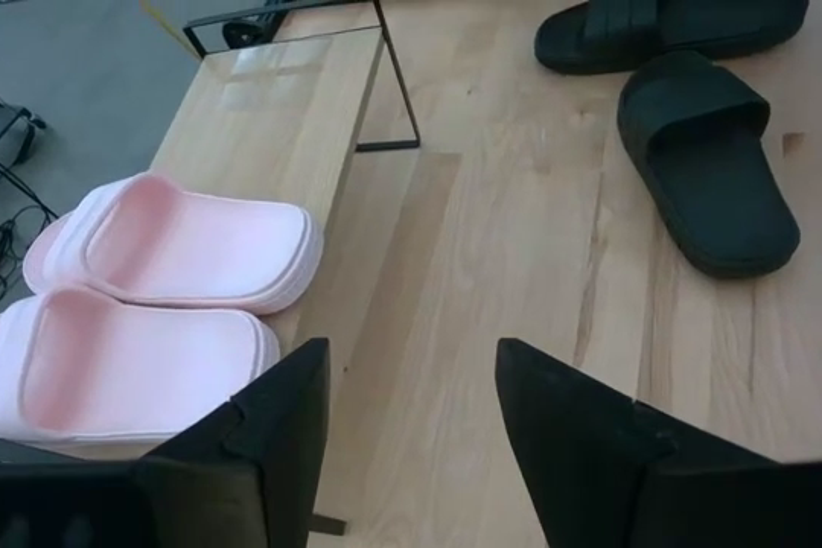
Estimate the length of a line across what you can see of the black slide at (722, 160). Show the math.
Actual size ≈ 9.5 cm
Edges: (654, 196), (760, 141)
Apparent size = √((760 − 654)² + (196 − 141)²) = 119 px
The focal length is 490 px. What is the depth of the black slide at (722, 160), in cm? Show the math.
Depth = focal length × actual size ÷ apparent size = 490 × 9.5 ÷ 119 = 39.1 cm
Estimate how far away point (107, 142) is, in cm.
221.6
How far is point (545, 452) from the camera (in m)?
0.08
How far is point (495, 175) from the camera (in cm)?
50.7
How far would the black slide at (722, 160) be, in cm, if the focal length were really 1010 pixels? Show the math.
Depth = focal length × actual size ÷ apparent size = 1010 × 9.5 ÷ 119 = 80.6 cm
